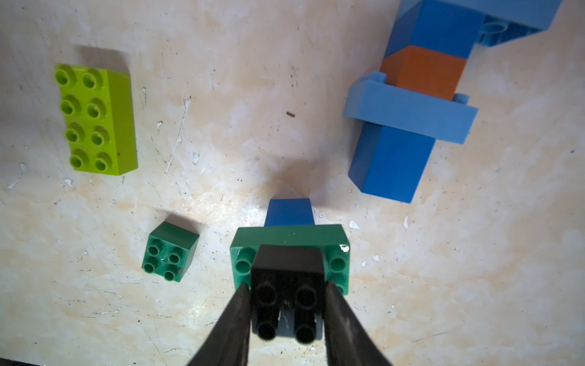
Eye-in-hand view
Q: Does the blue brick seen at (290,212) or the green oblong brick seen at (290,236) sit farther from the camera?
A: the blue brick
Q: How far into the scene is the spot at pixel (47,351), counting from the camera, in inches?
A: 8.6 inches
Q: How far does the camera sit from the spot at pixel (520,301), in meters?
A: 0.181 meters
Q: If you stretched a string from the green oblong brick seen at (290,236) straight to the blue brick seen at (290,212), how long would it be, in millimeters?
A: 32 millimeters
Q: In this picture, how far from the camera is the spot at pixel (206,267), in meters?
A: 0.182 meters
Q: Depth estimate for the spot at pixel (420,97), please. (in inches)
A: 4.3 inches
